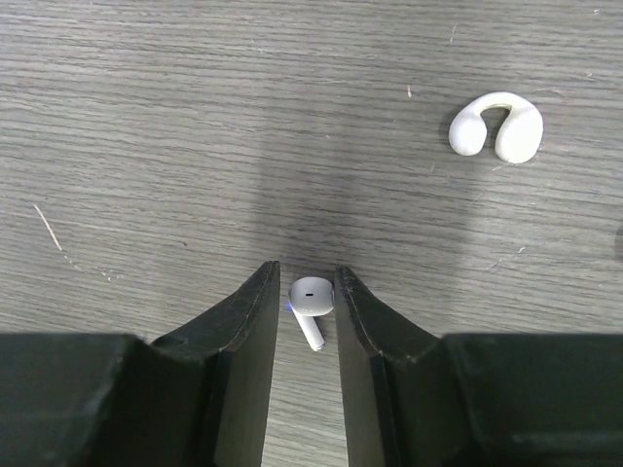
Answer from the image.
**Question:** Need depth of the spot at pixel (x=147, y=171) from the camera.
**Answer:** 15.9cm.

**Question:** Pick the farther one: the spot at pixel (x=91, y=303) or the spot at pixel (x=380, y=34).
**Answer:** The spot at pixel (x=91, y=303).

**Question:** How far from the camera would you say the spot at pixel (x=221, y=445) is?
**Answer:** Maybe 6.7cm.

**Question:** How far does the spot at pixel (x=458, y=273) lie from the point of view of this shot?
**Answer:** Around 14.2cm.

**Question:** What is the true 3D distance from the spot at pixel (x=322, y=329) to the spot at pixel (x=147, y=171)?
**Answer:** 9.8cm

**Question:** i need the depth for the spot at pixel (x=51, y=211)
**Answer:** The depth is 17.2cm.

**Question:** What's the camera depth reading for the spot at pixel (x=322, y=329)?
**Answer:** It's about 15.7cm away.

